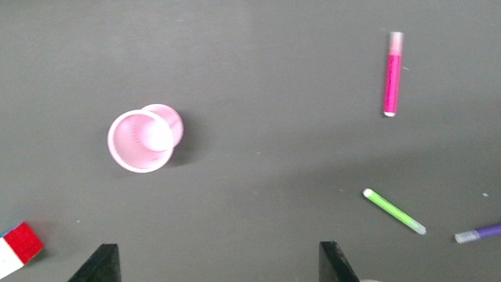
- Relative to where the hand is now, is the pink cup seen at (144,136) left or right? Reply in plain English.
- Relative to the gripper, the pink cup seen at (144,136) is on the left.
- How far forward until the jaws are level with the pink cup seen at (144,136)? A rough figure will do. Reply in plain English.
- Moving straight along its axis, the tool tip reaches the level of the pink cup seen at (144,136) after 40 centimetres.
